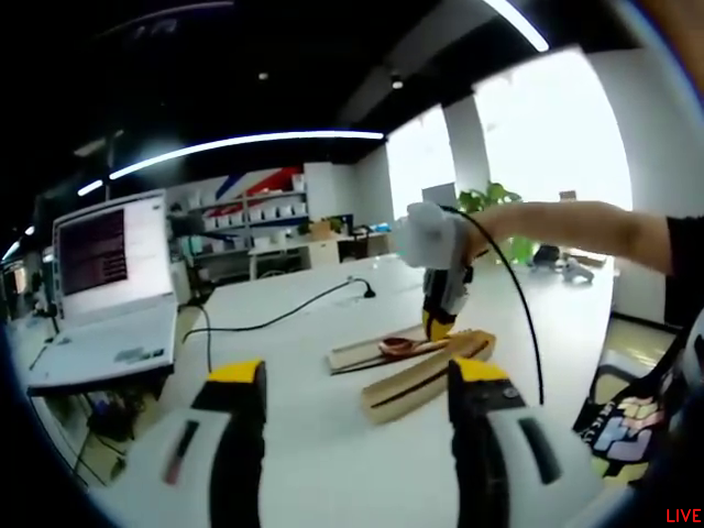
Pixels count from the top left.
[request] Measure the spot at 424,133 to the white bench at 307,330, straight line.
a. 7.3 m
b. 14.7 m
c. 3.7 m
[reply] c. 3.7 m
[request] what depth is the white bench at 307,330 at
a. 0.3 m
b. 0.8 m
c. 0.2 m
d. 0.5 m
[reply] d. 0.5 m
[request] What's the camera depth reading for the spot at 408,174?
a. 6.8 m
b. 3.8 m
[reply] b. 3.8 m
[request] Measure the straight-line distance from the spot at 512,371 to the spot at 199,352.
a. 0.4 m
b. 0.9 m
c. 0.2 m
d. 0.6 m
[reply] d. 0.6 m
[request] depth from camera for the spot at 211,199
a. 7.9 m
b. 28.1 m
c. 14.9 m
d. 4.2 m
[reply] d. 4.2 m
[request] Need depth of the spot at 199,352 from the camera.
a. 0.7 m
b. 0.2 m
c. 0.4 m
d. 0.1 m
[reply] c. 0.4 m
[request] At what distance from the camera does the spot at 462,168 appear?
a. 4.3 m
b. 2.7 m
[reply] b. 2.7 m
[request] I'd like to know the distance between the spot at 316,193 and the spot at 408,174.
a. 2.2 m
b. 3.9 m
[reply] a. 2.2 m
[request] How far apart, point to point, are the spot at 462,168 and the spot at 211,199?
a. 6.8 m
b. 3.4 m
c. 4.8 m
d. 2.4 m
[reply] c. 4.8 m
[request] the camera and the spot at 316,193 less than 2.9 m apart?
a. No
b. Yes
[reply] a. No
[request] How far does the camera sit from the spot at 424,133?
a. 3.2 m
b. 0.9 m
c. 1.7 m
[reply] a. 3.2 m
